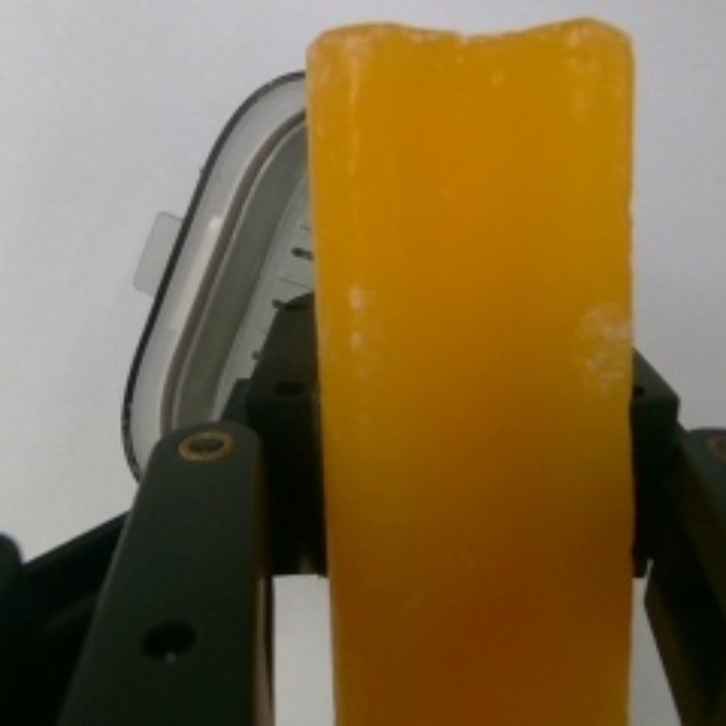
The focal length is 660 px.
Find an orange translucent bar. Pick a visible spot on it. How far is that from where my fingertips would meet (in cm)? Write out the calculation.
Where the fingertips would meet: pixel (419, 334), depth: about 10.8 cm
Orange translucent bar: pixel (473, 128), depth: about 7.0 cm
Ahead = object depth - fingertip depth = 7.0 - 10.8 = -3.8 cm
Right of the fingertips: about 0.4 cm
Down from the fingertips: about -2.1 cm
Straight-line distance = sqrt(ahead^2 + right^2 + down^2) = sqrt((-3.8)^2 + 0.4^2 + (-2.1)^2) = 4.4 cm
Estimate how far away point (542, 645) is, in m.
0.075
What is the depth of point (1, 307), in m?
0.233
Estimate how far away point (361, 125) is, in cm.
7.0
